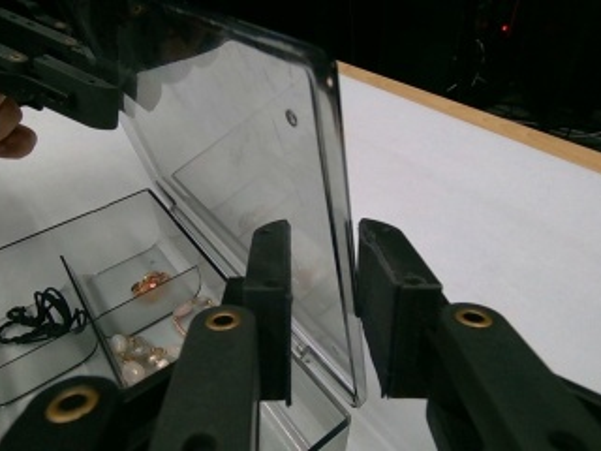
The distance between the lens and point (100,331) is twenty centimetres.
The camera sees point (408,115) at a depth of forty-one centimetres.
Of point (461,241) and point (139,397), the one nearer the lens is point (139,397).
